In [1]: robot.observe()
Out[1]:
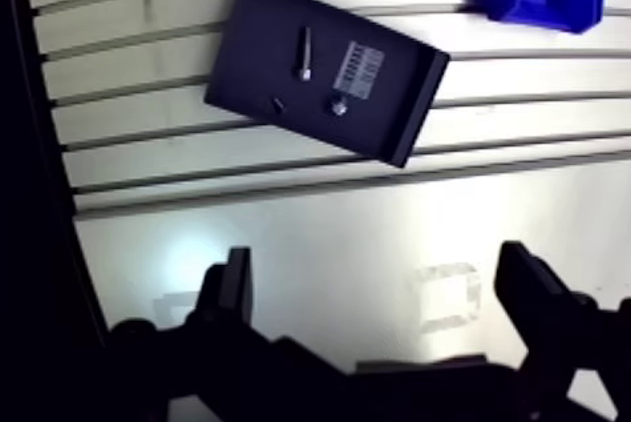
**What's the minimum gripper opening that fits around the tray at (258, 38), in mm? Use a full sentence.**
To fit around the tray at (258, 38), the fingers should spread 129 mm.

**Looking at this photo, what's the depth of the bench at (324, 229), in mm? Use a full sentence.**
Relative to the camera, the bench at (324, 229) sits at a depth of 552 mm.

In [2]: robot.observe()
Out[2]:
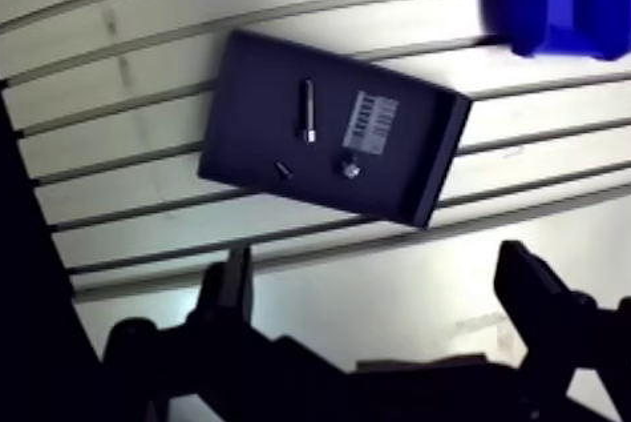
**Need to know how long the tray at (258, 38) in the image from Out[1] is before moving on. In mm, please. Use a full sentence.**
Judging from the image, the tray at (258, 38) in the image from Out[1] is about 212 mm long.

